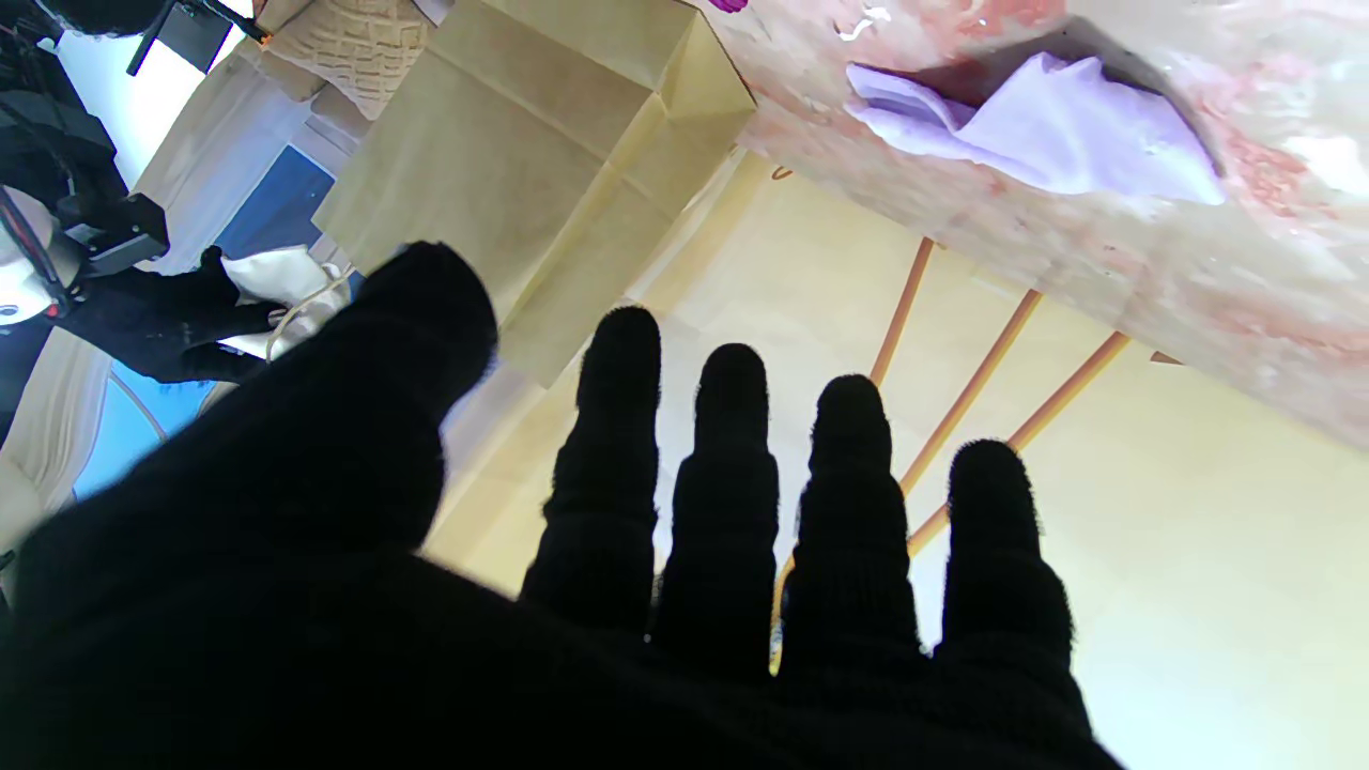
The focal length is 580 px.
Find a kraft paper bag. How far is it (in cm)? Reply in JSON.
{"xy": [568, 113], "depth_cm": 37.8}
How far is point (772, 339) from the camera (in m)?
0.57
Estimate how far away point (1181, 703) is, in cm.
36.7
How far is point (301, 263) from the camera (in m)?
0.44
